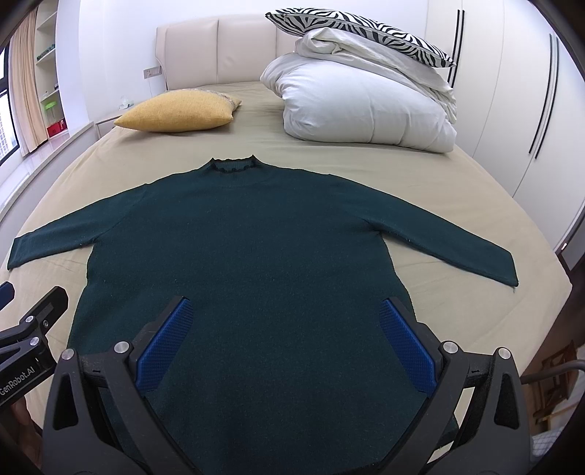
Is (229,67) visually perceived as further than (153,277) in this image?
Yes

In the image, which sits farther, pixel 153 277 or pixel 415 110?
pixel 415 110

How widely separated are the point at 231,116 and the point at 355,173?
385mm

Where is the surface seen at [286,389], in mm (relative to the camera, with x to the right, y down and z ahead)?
(1, 133, 164)

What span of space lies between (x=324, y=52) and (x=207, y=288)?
0.626m

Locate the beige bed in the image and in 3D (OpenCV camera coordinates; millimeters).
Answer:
(456, 204), at (410, -80, 417)

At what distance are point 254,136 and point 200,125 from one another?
0.167 meters

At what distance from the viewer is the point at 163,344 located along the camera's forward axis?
0.079 meters

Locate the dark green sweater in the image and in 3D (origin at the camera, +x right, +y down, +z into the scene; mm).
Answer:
[248,255], at (-46, 23, 279)

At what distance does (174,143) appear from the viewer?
21.05 inches

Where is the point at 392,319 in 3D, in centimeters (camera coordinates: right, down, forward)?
(5.3, 4.1, 9.8)

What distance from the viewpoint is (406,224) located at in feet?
1.086

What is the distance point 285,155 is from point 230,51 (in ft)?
4.465

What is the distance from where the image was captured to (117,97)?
122.0 centimetres

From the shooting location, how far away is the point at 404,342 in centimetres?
8.1

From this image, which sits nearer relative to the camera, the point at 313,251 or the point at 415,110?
the point at 313,251

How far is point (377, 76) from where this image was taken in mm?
450

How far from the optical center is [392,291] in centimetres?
24.9

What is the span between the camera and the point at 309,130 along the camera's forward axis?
519mm
